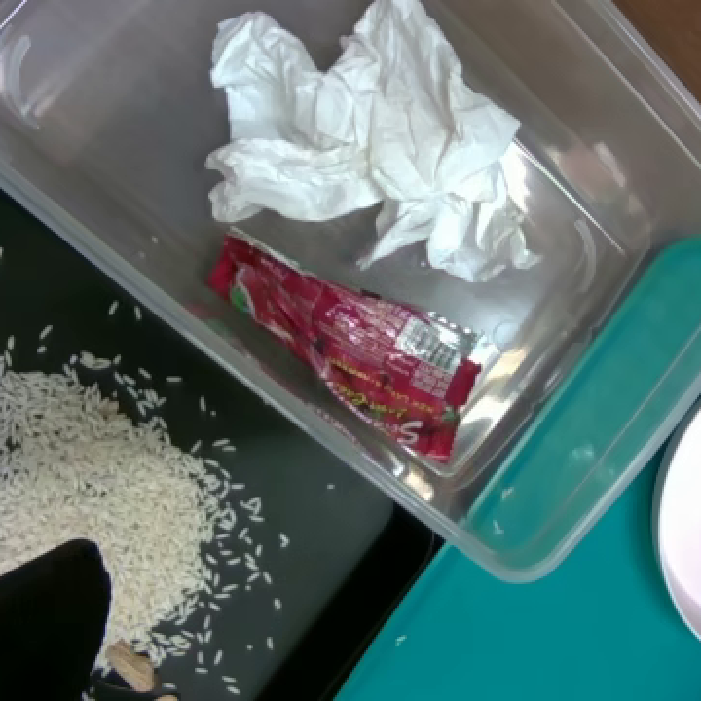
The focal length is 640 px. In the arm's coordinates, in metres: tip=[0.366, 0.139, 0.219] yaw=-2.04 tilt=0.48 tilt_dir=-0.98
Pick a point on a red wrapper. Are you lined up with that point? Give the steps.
Red wrapper: pixel (382, 351)
Going straight down, the gripper lands at: (320, 433)
Gap right in the image ≈ 0.038 m
Gap up in the image ≈ 0.025 m
Image right, in the arm's axes = (cos(yaw), sin(yaw)) = (cos(-2.04), sin(-2.04)) = (-0.452, -0.892)
Image up, in the arm's axes = (-sin(yaw), cos(yaw)) = (0.892, -0.452)
Move = gap right × image right + gap up × image up = 0.038 × (-0.452, -0.892) + 0.025 × (0.892, -0.452) = (0.005, -0.045) m
New position = tip + move = (0.366, 0.139) + (0.005, -0.045) = (0.371, 0.094) m
Length of the move = √(0.005² + (-0.045)²) = 0.045 m
Lined up (within 0.02 m)? 0.045 ≥ 0.02, so no
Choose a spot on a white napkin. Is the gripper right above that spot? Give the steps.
White napkin: pixel (361, 135)
Going straight down, the gripper lands at: (320, 433)
Gap right in the image ≈ 0.021 m
Gap up in the image ≈ 0.116 m
Image right, in the arm's axes = (cos(yaw), sin(yaw)) = (cos(-2.04), sin(-2.04)) = (-0.452, -0.892)
Image up, in the arm's axes = (-sin(yaw), cos(yaw)) = (0.892, -0.452)
Move = gap right × image right + gap up × image up = 0.021 × (-0.452, -0.892) + 0.116 × (0.892, -0.452) = (0.094, -0.071) m
New position = tip + move = (0.366, 0.139) + (0.094, -0.071) = (0.460, 0.068) m
Length of the move = √(0.094² + (-0.071)²) = 0.118 m
Lined up (within 0.02 m)? 0.118 ≥ 0.02, so no
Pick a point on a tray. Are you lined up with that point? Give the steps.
Tray: pixel (577, 635)
Going straight down, the gripper lands at: (320, 433)
Gap right in the image ≈ 0.154 m
Gap up in the image ≈ -0.136 m
Image right, in the arm's axes = (cos(yaw), sin(yaw)) = (cos(-2.04), sin(-2.04)) = (-0.452, -0.892)
Image up, in the arm's axes = (-sin(yaw), cos(yaw)) = (0.892, -0.452)
Move = gap right × image right + gap up × image up = 0.154 × (-0.452, -0.892) + (-0.136) × (0.892, -0.452) = (-0.191, -0.076) m
New position = tip + move = (0.366, 0.139) + (-0.191, -0.076) = (0.175, 0.063) m
Length of the move = √((-0.191)² + (-0.076)²) = 0.206 m
Lined up (within 0.02 m)? 0.206 ≥ 0.02, so no
